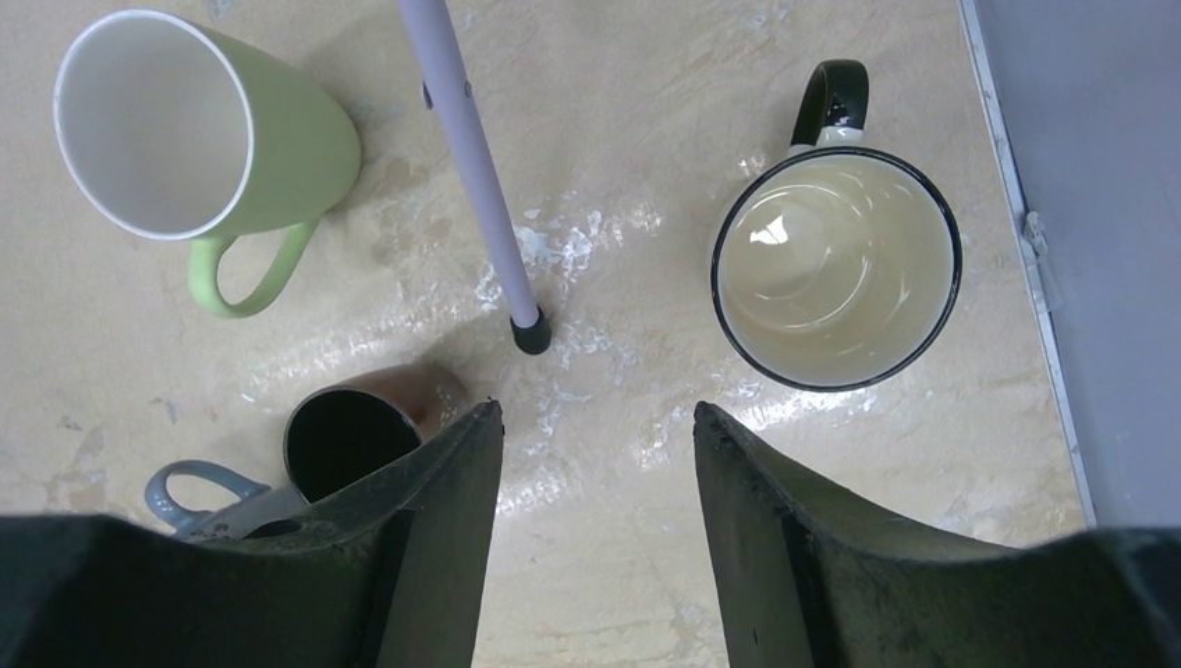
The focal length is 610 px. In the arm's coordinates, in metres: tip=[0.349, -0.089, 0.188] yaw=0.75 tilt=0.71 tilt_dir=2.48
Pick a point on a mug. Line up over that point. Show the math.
Mug: at (210, 145)
Spot straight below the gripper: (639, 354)
Offset right in the picture ≈ -0.206 m
Offset up in the picture ≈ 0.104 m
Picture right, in the arm's axes = (cos(yaw), sin(yaw)) = (cos(0.75), sin(0.75)) = (0.732, 0.682)
Picture up, in the arm's axes = (-sin(yaw), cos(yaw)) = (-0.682, 0.732)
Move = offset right × picture right + offset up × picture up = -0.206 × (0.732, 0.682) + 0.104 × (-0.682, 0.732) = (-0.222, -0.064) m
Target = tip + move = (0.349, -0.089) + (-0.222, -0.064) = (0.127, -0.153) m
Length of the move = √((-0.222)² + (-0.064)²) = 0.231 m
Already lined up (within 0.02 m)? 0.231 ≥ 0.02, so no
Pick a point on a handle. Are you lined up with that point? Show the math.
Handle: at (210, 247)
Spot straight below the gripper: (639, 354)
Offset right in the picture ≈ -0.172 m
Offset up in the picture ≈ 0.053 m
Picture right, in the arm's axes = (cos(yaw), sin(yaw)) = (cos(0.75), sin(0.75)) = (0.732, 0.682)
Picture up, in the arm's axes = (-sin(yaw), cos(yaw)) = (-0.682, 0.732)
Move = offset right × picture right + offset up × picture up = -0.172 × (0.732, 0.682) + 0.053 × (-0.682, 0.732) = (-0.162, -0.079) m
Target = tip + move = (0.349, -0.089) + (-0.162, -0.079) = (0.187, -0.168) m
Length of the move = √((-0.162)² + (-0.079)²) = 0.180 m
Lined up (within 0.02 m)? 0.180 ≥ 0.02, so no
